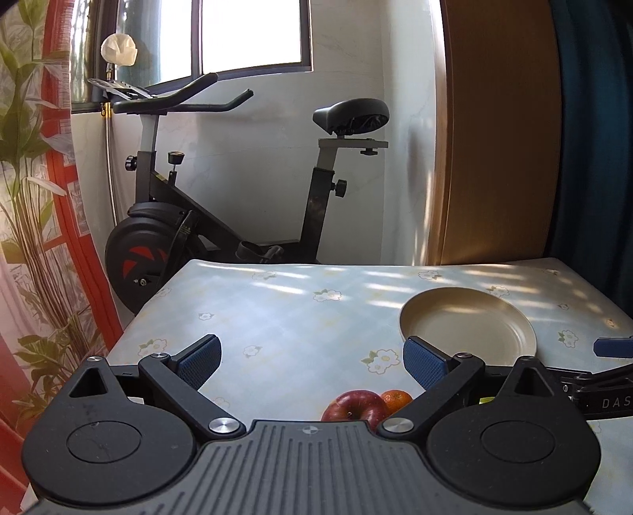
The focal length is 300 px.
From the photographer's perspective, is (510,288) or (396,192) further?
(396,192)

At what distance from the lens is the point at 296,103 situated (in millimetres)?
987

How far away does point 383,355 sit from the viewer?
345mm

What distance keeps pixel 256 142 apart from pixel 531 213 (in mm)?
956

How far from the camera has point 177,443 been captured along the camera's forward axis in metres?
0.051

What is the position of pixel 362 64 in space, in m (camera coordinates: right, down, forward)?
(0.188, -0.750, 0.903)

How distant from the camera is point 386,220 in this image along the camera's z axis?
1.117 metres

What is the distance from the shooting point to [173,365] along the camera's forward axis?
0.321ft

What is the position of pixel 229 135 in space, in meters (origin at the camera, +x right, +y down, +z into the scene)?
(-0.321, -0.511, 1.046)

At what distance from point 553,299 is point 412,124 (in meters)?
0.559

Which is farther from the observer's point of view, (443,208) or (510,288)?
(443,208)

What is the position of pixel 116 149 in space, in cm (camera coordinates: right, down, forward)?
(-86.9, -51.6, 102.8)

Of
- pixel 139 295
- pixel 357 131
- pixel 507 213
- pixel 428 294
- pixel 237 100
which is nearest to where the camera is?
pixel 428 294

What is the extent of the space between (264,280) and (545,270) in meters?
0.602

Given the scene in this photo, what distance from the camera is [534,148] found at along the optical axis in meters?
0.464

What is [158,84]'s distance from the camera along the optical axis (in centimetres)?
103.1

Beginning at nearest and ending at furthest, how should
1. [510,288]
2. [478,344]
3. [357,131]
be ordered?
[478,344] → [510,288] → [357,131]

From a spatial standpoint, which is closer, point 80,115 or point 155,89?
point 80,115

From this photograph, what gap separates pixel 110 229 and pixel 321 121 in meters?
1.017

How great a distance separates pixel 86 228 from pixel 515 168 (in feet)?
3.424

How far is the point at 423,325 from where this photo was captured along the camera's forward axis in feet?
1.260

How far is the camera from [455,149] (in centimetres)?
48.8

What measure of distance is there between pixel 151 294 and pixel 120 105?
68.5 centimetres
